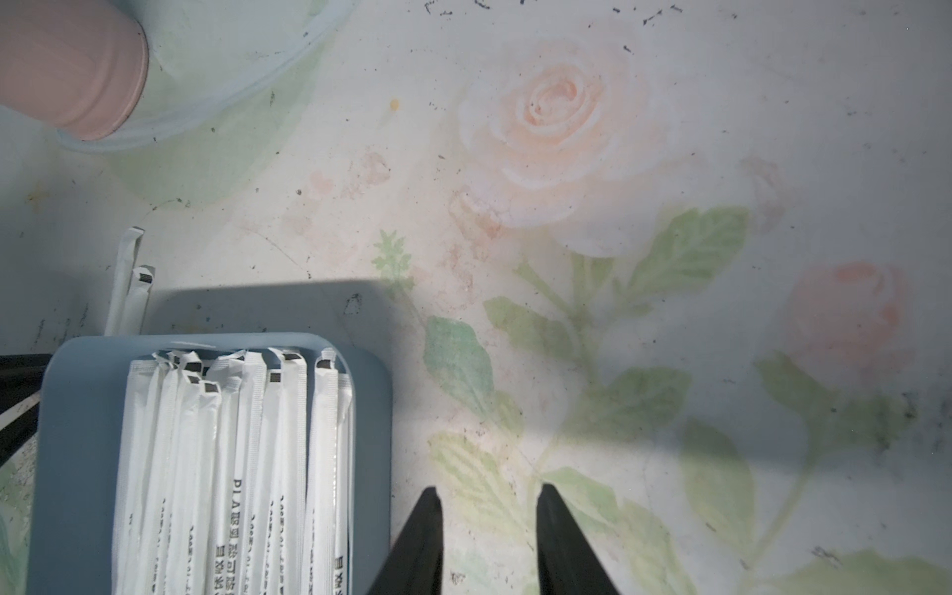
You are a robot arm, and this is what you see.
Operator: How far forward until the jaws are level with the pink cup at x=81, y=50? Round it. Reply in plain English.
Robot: The along-axis distance from the fingertips to the pink cup at x=81, y=50 works out to 19 centimetres.
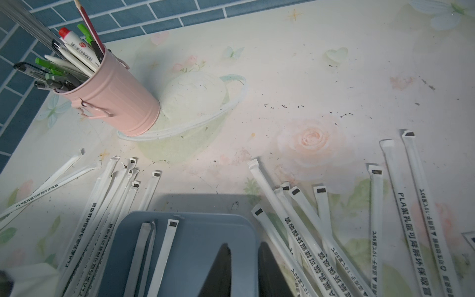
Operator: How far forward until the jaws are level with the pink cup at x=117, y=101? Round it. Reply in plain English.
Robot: The along-axis distance from the fingertips to the pink cup at x=117, y=101 works out to 21 centimetres.
